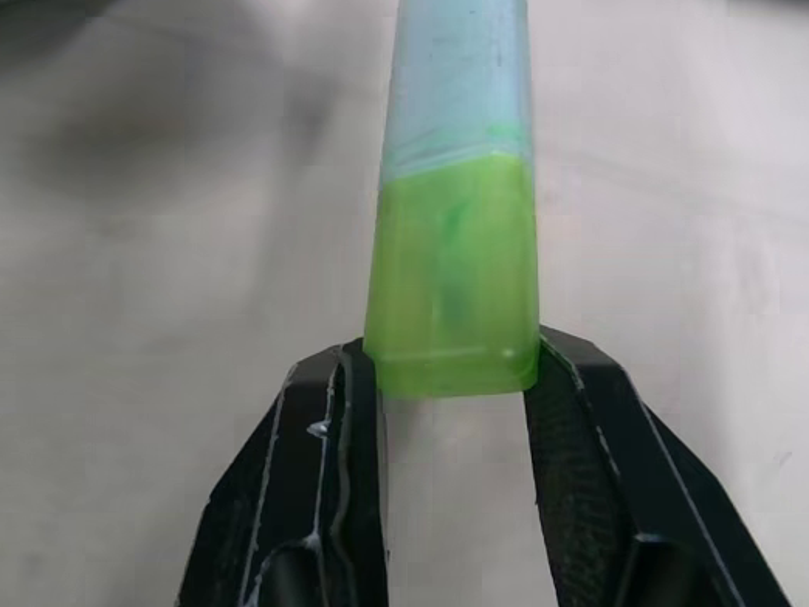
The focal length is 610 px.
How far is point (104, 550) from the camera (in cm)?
10.3
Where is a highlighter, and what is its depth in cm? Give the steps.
Location: (457, 150)
Opposite edges: (382, 157), (532, 157)
Apparent size = 532 - 382 = 150 px
Actual size ≈ 2.4 cm
Distance = focal length * actual size / apparent size = 610 * 2.4 / 150 = 9.8 cm
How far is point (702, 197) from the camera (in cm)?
16.6
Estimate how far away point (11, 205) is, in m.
0.137
